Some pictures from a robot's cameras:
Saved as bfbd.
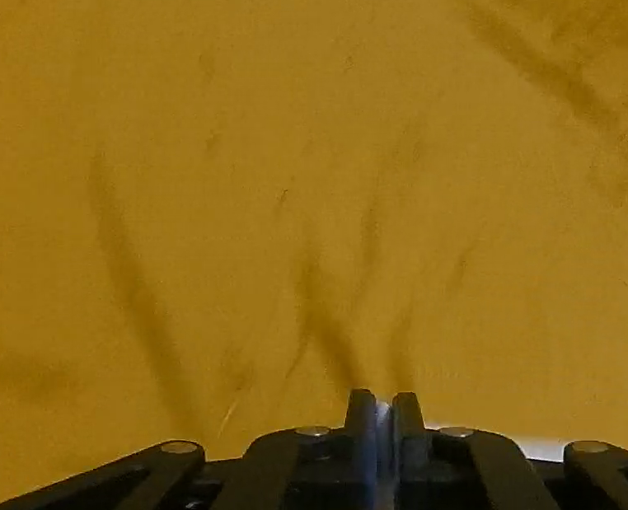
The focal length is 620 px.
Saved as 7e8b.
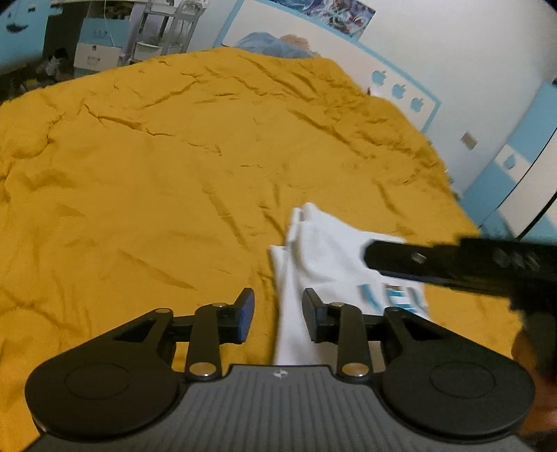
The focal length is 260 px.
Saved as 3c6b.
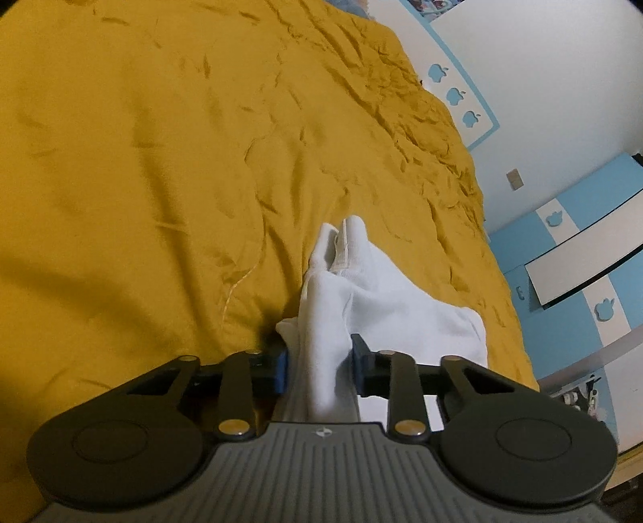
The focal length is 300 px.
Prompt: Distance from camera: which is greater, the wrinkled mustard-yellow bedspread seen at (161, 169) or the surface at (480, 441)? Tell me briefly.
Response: The wrinkled mustard-yellow bedspread seen at (161, 169) is the more distant one.

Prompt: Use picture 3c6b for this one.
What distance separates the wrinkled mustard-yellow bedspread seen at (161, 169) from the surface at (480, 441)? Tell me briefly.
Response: That's roughly 156 mm.

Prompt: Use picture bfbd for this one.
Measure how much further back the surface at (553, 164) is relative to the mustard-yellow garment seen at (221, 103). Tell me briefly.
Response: The gap is 186 mm.

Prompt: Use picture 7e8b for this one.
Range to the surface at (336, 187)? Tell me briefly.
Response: About 536 mm from the camera.

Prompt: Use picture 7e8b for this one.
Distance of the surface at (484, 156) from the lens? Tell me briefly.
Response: Roughly 1724 mm from the viewpoint.

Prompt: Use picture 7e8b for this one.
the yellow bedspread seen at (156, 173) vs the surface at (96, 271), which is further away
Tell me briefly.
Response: The yellow bedspread seen at (156, 173) is further.

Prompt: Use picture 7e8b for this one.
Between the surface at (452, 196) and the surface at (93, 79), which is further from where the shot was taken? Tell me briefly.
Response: It would be the surface at (452, 196).

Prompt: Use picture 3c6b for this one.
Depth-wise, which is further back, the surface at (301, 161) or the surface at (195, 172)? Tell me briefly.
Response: The surface at (301, 161).

